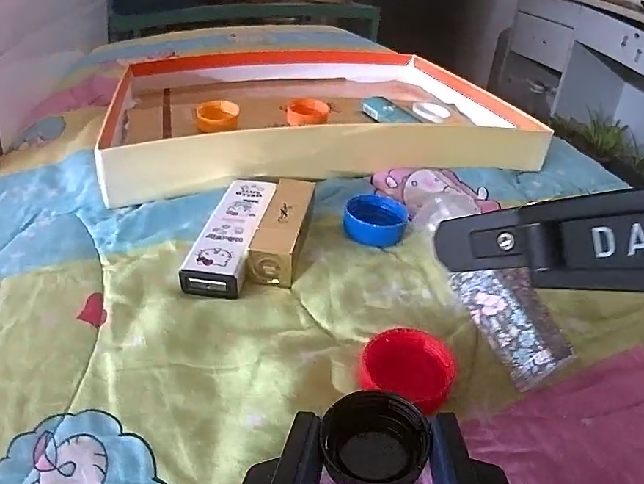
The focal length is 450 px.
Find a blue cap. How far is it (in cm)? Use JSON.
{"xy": [372, 220], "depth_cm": 22.1}
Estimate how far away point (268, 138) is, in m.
0.220
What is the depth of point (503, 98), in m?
1.689
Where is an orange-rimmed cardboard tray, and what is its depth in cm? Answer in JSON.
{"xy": [165, 164], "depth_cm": 20.4}
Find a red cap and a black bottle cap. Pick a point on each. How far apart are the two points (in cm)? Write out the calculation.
Red cap: at (409, 363), depth ≈ 15.1 cm
Black bottle cap: at (377, 439), depth ≈ 12.4 cm
Difference in the image plane ≈ 2.1 cm
Depth difference = 15.1 − 12.4 = 2.7 cm
Total distance = √(difference in the image plane² + depth difference²) = √(2.1² + 2.7²) = 3.4 cm
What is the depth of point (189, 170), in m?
0.213
